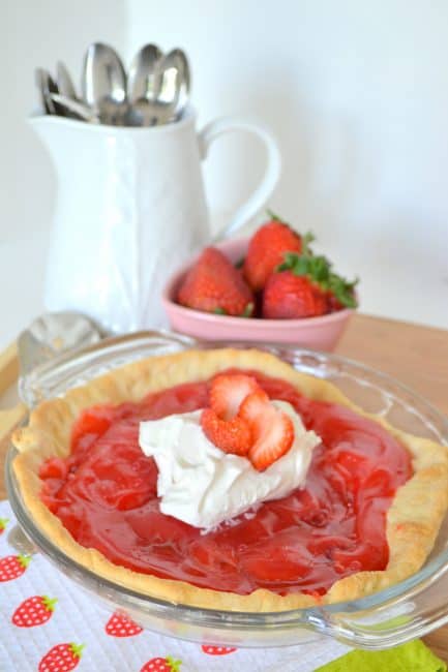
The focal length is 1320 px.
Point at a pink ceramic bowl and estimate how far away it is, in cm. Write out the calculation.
Pixel: (247, 326)
Edges: (162, 299), (338, 336)
Apparent span = √((338 − 162)² + (336 − 299)²) = 180 px
Real span ≈ 12.0 cm
Depth = focal length × real span / apparent span = 1320 × 12.0 / 180 = 88.0 cm
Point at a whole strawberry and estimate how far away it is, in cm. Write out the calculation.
Pixel: (305, 288)
Edges: (263, 293), (355, 283)
Apparent span = √((355 − 263)² + (293 − 283)²) = 93 px
Real span ≈ 6.2 cm
Depth = focal length × real span / apparent span = 1320 × 6.2 / 93 = 88.0 cm
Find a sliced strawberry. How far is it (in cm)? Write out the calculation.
Pixel: (266, 430)
Edges: (259, 391), (273, 461)
Apparent span = √((273 − 259)² + (461 − 391)²) = 71 px
Real span ≈ 4.1 cm
Depth = focal length × real span / apparent span = 1320 × 4.1 / 71 = 76.2 cm
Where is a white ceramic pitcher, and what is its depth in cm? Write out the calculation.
Pixel: (131, 212)
Edges: (57, 309), (229, 117)
Apparent span = √((229 − 57)² + (309 − 117)²) = 258 px
Real span ≈ 18.0 cm
Depth = focal length × real span / apparent span = 1320 × 18.0 / 258 = 92.1 cm
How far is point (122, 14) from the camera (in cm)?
118.2
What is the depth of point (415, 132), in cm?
110.0
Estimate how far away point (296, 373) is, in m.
0.841
